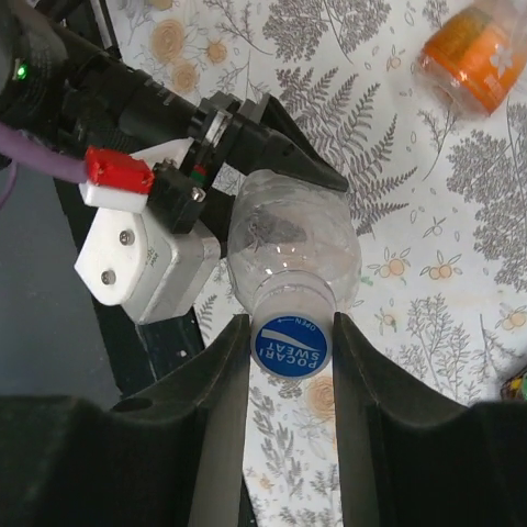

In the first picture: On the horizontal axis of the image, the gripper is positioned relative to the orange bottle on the left.
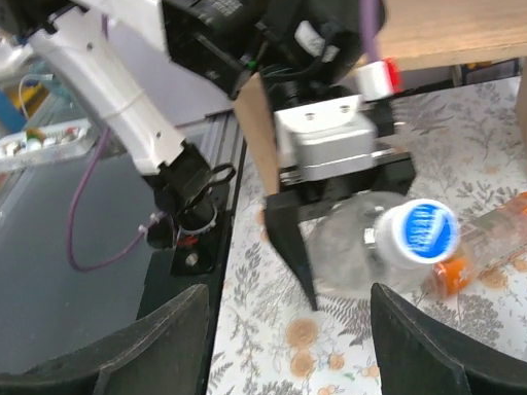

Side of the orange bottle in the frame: right.
